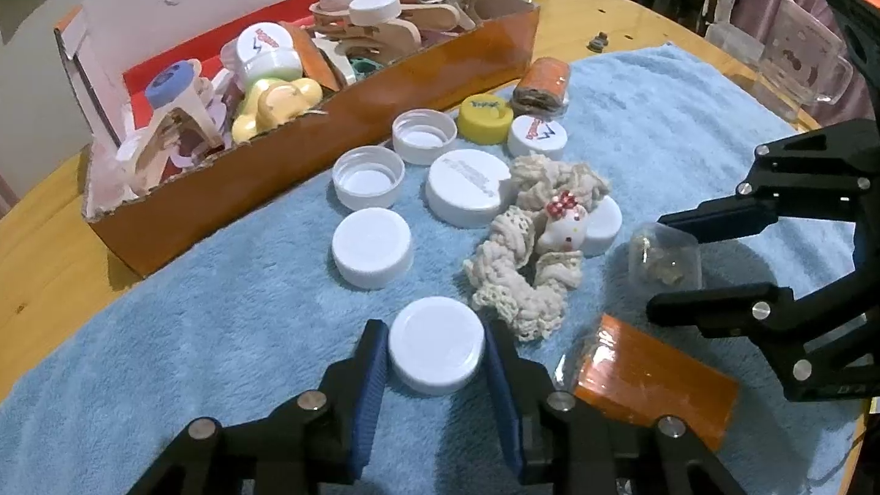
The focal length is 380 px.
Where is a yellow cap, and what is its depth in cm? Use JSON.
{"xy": [484, 116], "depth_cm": 18.7}
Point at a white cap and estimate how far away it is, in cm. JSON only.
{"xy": [436, 343], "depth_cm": 11.3}
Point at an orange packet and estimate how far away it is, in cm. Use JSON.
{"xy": [654, 382], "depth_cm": 10.4}
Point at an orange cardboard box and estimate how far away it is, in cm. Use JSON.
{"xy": [291, 160], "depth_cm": 15.7}
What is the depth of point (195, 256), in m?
0.143
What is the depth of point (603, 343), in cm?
11.3
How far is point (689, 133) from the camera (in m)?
0.213
